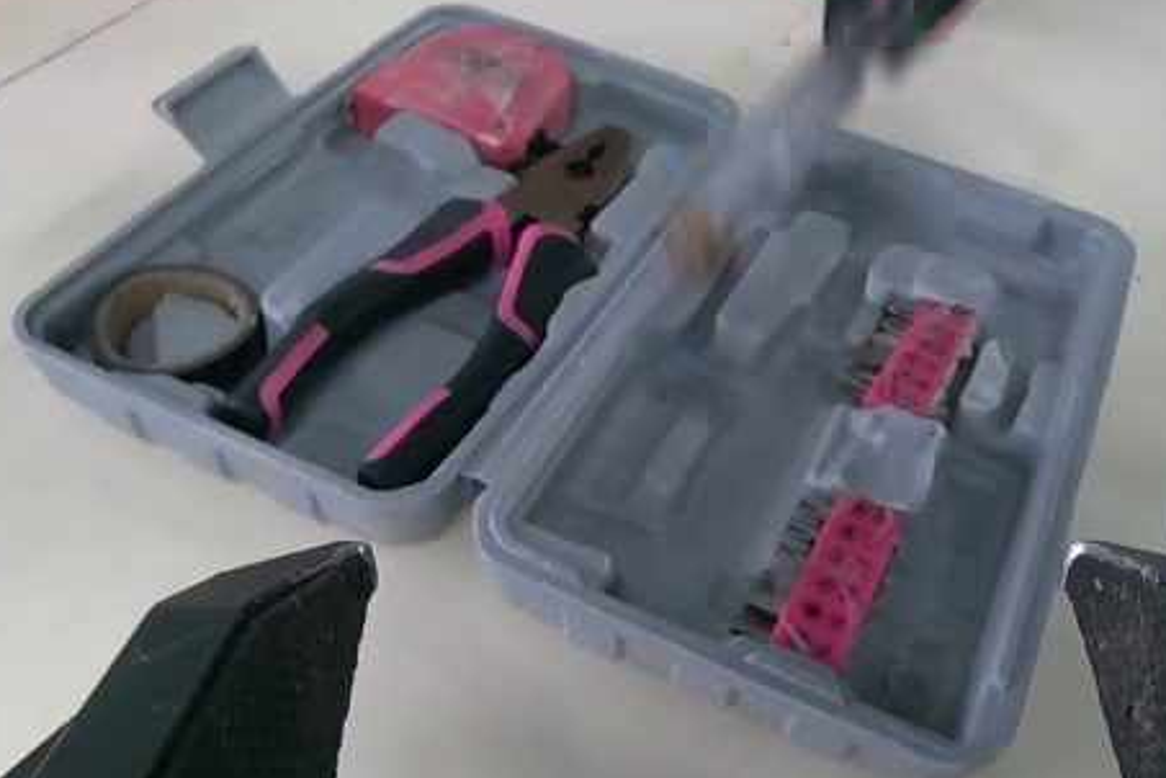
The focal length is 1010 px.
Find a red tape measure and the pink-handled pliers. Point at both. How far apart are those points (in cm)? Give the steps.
Red tape measure: at (456, 75), depth ~ 31.9 cm
Pink-handled pliers: at (503, 349), depth ~ 25.1 cm
Gap in the image plane ~ 9.9 cm
Depth gap = 31.9 - 25.1 = 6.8 cm
Distance = sqrt(gap in the image plane**2 + depth gap**2) = sqrt(9.9**2 + 6.8**2) = 12.0 cm
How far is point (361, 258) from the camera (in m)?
0.270
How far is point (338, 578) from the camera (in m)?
0.094
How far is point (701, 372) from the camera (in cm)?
26.2
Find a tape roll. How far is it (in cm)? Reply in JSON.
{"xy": [173, 318], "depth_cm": 25.3}
